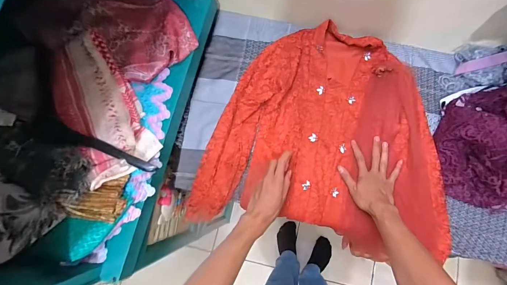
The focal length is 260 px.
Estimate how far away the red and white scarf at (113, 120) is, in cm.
56.4
